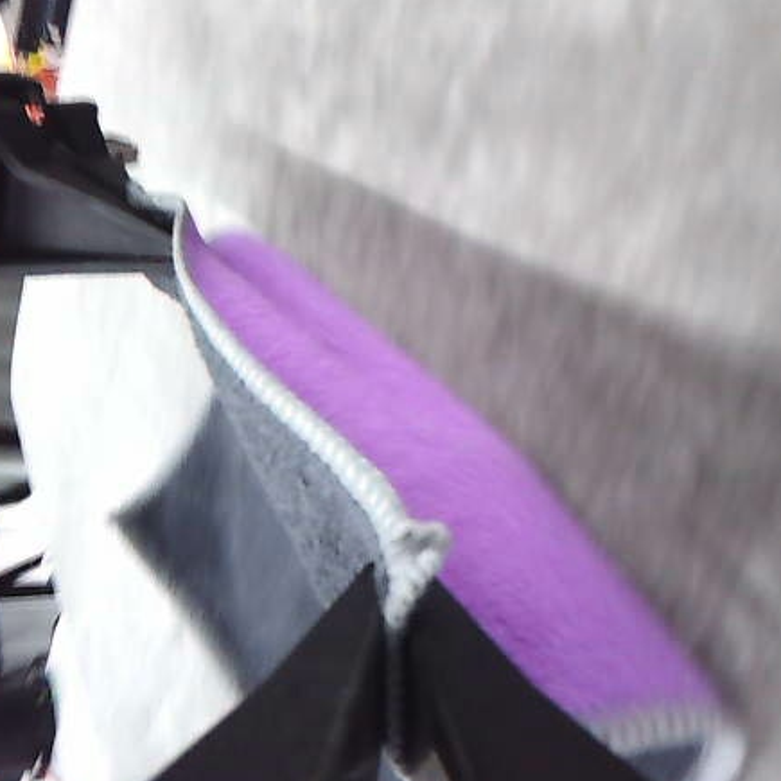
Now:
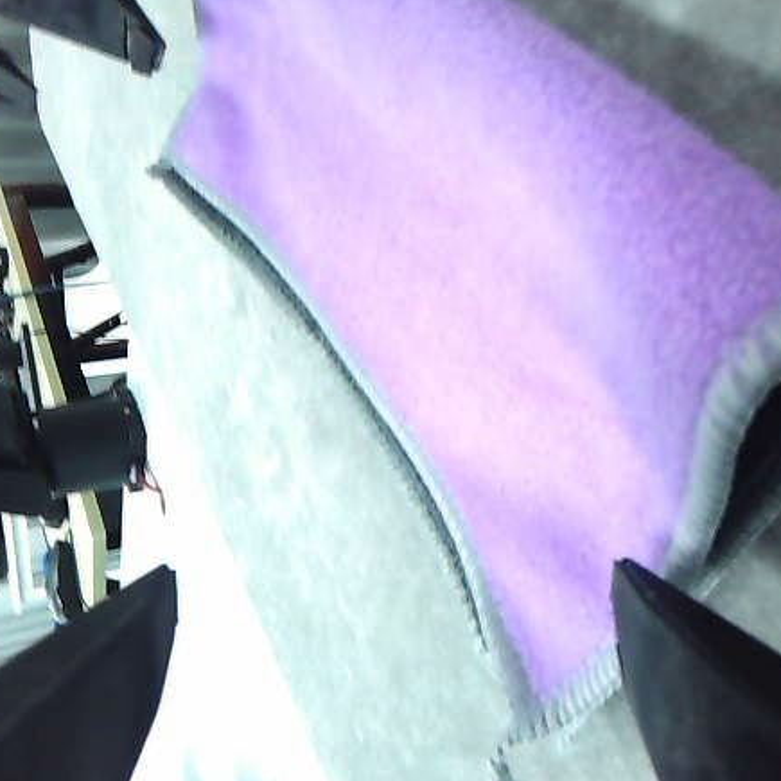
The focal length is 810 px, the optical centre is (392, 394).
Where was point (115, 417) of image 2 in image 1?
[29, 706]
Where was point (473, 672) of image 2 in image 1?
out of view
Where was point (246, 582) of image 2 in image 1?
out of view
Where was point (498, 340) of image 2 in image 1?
hidden
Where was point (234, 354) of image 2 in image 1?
[163, 677]
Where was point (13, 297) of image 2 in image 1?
out of view
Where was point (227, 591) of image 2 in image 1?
out of view
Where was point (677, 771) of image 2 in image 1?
on the gripper
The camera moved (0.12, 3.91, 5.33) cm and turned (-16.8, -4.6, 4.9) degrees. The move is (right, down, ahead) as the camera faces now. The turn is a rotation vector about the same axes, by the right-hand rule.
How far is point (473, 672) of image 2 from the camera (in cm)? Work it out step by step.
In image 1: out of view, so can't triangulate
Estimated depth ≈ 20.9 cm
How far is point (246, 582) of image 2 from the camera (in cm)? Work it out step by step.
In image 1: out of view, so can't triangulate
Estimated depth ≈ 37.8 cm
